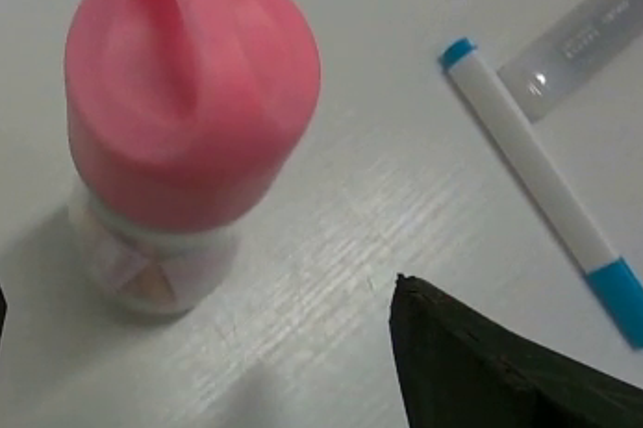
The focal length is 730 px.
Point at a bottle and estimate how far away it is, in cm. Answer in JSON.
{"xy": [191, 67], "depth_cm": 10.5}
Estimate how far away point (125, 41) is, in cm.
11.1
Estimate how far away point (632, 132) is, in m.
0.267
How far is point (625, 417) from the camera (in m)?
0.076
